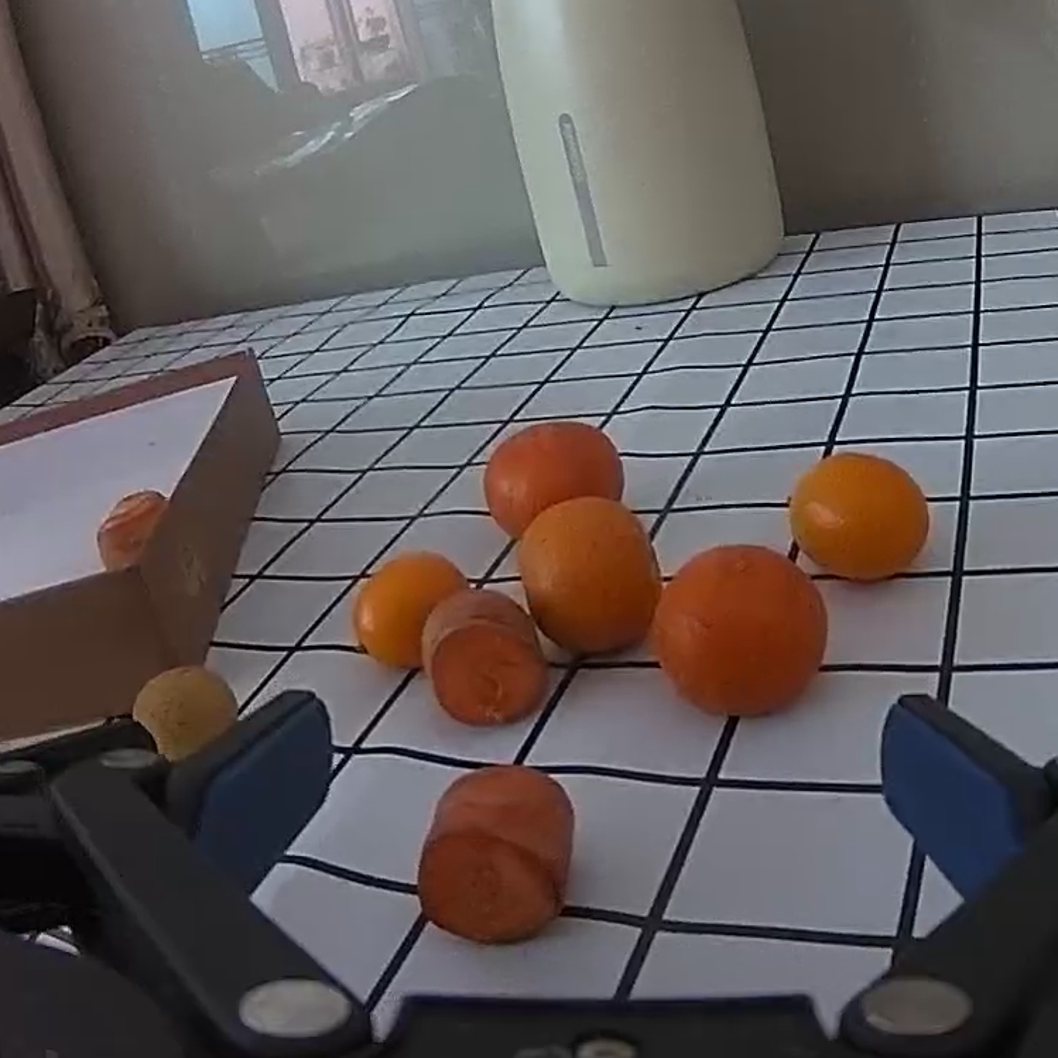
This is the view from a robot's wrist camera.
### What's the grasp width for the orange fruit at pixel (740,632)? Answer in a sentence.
To fit around the orange fruit at pixel (740,632), the fingers should spread 0.039 meters.

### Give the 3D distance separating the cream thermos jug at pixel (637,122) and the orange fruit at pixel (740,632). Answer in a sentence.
A straight line from the cream thermos jug at pixel (637,122) to the orange fruit at pixel (740,632) would be 0.337 meters long.

